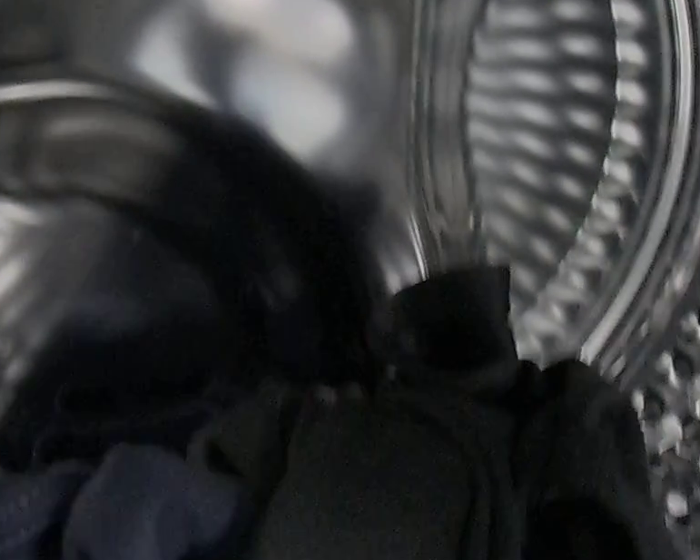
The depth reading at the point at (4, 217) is 150 mm.
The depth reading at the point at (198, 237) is 169 mm.
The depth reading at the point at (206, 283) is 178 mm.
